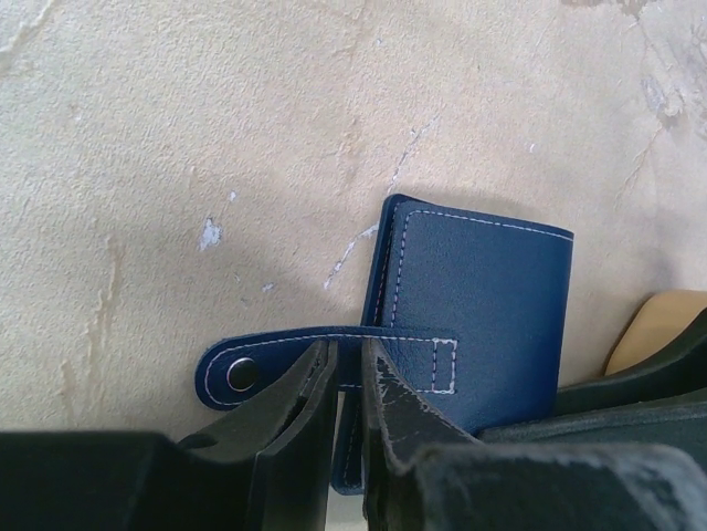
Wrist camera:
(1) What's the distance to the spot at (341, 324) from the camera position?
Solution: 0.157 m
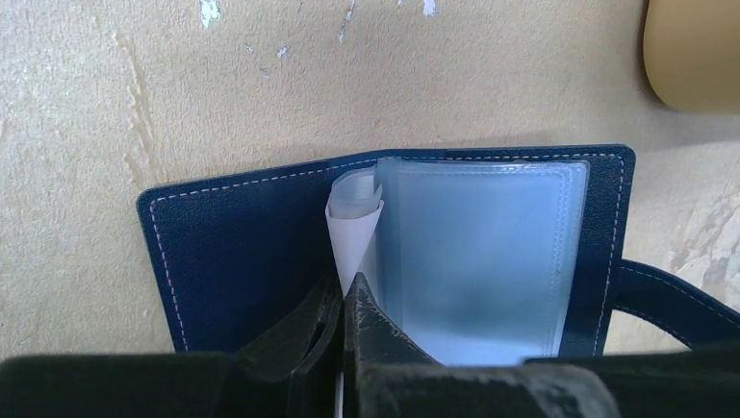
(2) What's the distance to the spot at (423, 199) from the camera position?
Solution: 0.133 m
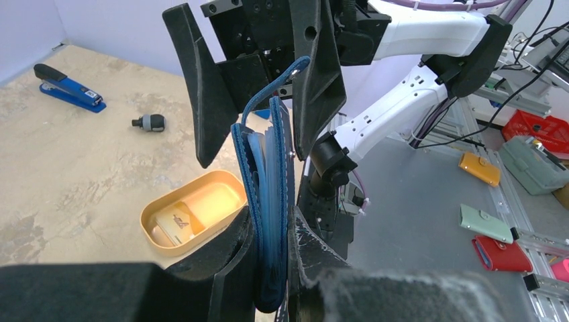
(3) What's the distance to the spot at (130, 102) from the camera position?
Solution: 0.698 m
